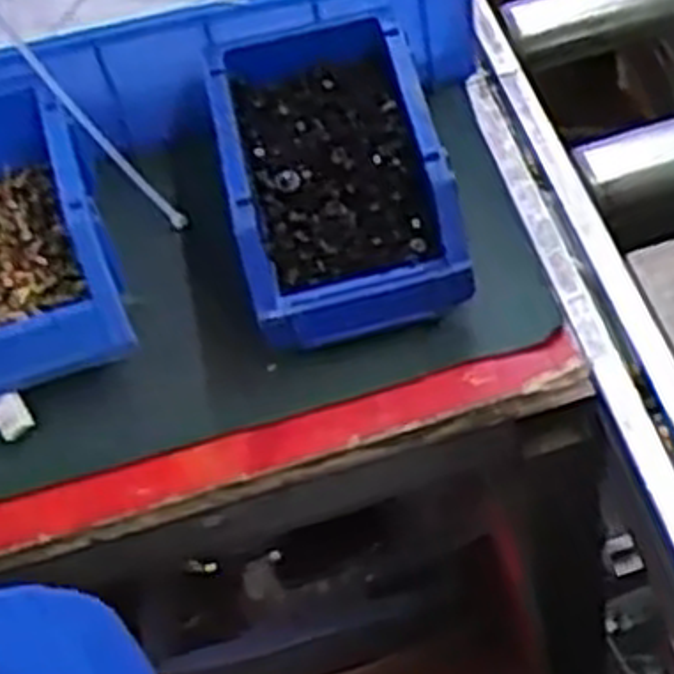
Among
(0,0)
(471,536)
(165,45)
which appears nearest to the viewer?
(165,45)

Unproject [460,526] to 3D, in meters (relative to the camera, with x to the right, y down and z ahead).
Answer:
(0.080, 0.122, 0.809)

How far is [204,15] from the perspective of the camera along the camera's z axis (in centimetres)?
63.7

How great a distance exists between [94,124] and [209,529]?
0.760ft

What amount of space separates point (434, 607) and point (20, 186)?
1.244 feet

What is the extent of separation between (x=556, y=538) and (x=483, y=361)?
0.842ft

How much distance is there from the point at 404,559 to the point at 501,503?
0.08 m

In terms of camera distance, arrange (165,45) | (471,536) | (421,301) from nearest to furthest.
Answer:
(421,301) < (165,45) < (471,536)

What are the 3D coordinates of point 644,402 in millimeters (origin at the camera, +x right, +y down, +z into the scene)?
(145, 31, 578)

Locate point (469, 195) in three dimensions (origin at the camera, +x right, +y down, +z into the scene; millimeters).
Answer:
(71, -75, 660)

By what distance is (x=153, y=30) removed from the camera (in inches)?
25.02

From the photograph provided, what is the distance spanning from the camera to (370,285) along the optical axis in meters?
0.57

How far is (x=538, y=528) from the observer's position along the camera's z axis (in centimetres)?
79.7

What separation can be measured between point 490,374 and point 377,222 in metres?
0.09

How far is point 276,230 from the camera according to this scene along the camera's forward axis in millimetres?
606

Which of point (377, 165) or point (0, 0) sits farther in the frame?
point (0, 0)

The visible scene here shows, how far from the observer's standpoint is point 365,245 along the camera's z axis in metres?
0.59

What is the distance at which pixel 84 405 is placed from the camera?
0.61 metres

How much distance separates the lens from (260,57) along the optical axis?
649 millimetres

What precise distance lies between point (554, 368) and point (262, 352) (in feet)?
0.46

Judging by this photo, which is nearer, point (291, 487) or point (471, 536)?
point (291, 487)

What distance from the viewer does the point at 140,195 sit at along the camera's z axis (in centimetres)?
67.0

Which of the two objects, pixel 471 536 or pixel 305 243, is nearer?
pixel 305 243
